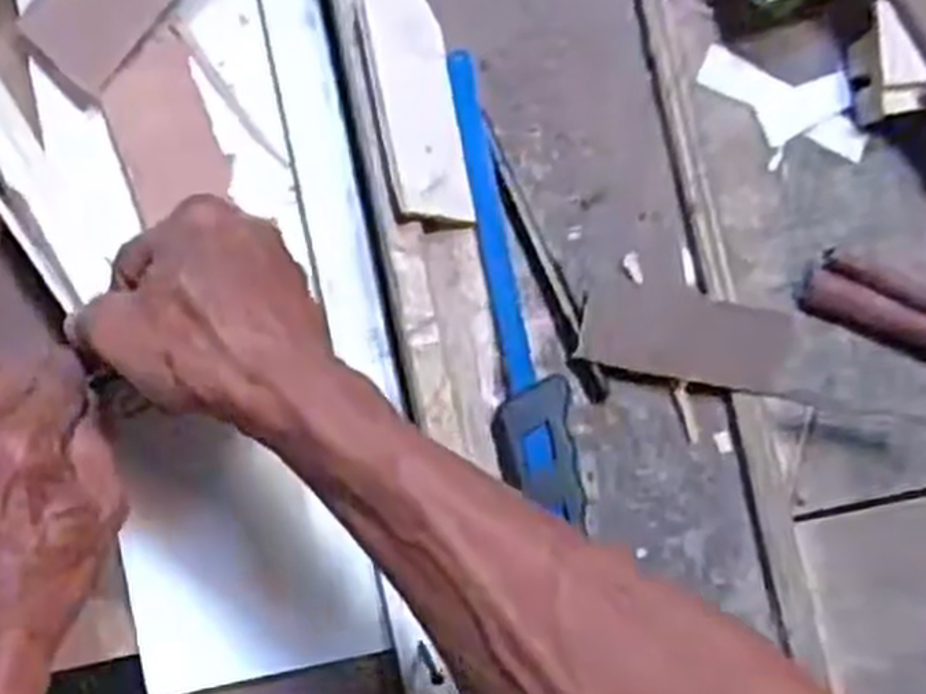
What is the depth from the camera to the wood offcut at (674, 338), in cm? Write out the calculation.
Edges: (580, 320), (795, 356)
True size across the view ≈ 9.9 cm
Size in the image = √((795 − 580)² + (356 − 320)²) = 218 px
Focal length ≈ 1070 px
Distance = focal length × true size ÷ size in the image = 1070 × 9.9 ÷ 218 = 48.6 cm
